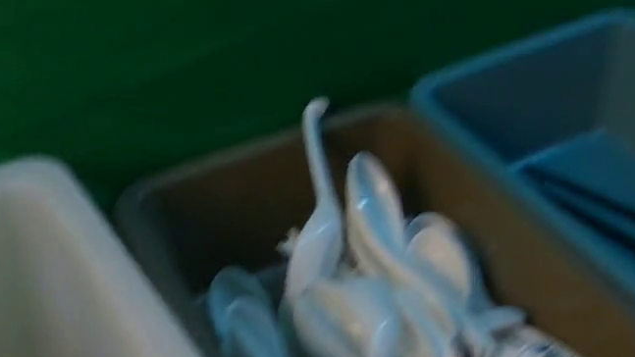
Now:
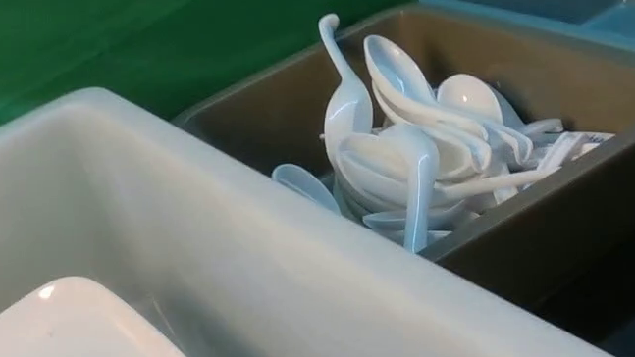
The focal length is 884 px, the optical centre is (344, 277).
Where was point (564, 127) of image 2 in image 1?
[526, 320]
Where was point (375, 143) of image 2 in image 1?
[336, 296]
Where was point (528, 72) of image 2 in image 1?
[501, 245]
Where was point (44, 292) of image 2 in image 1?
out of view
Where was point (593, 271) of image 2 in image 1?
out of view
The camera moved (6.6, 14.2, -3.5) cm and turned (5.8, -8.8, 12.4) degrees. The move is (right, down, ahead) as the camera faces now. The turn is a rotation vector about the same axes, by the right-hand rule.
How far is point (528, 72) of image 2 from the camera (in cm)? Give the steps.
Match in image 1: (501, 245)
Lens distortion: small
Corrected for the turn = (501, 245) rotated by (-5.8, 8.8, -12.4) degrees = (644, 285)
Disparity in y = 285 − 72 = 213 px
Pixels from centre = 285 − 277 = 8 px
Depth = (focal length × move down − pixels from centre × move ahead) / disparity = (884 × 14.2 − 8 × (-3.5)) / 213 = (12552.8 − (-28)) / 213 = 12580.8 / 213 = 59.1 cm
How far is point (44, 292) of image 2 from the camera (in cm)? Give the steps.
Match in image 1: out of view, so can't triangulate
Estimated depth ≈ 53.4 cm
